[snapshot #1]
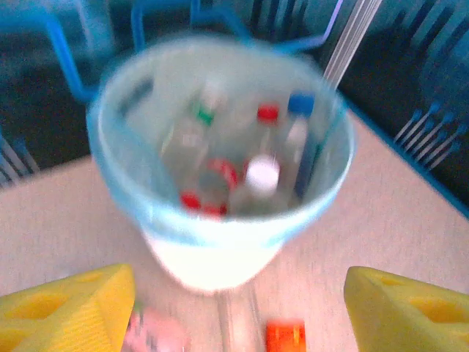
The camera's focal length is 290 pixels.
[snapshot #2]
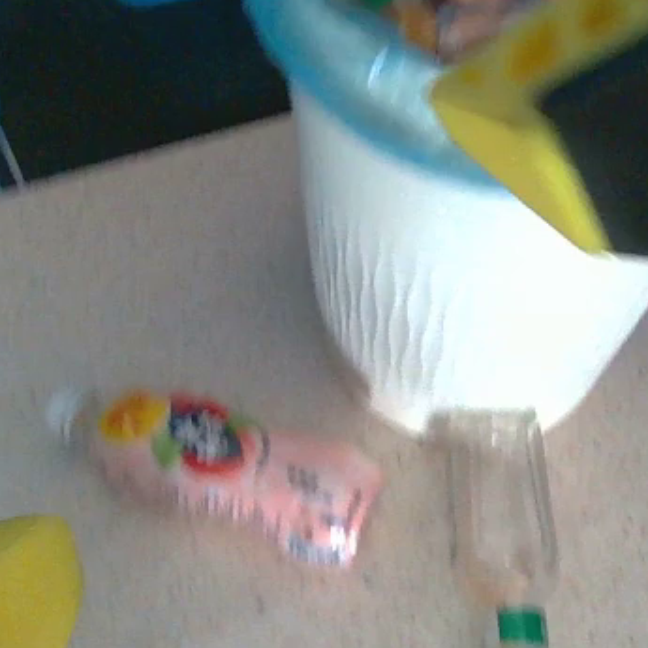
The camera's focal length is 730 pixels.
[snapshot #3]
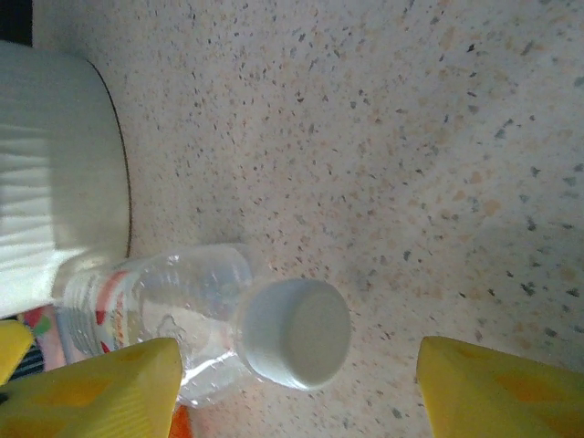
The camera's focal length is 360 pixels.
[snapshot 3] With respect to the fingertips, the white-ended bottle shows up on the left side of the frame.
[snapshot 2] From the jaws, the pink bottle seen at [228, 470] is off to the left as seen in the photo.
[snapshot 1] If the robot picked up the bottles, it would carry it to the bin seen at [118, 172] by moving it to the left in the frame.
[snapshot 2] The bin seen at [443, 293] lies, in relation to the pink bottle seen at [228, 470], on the right side of it in the image.
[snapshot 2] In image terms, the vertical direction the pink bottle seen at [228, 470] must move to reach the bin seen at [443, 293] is up.
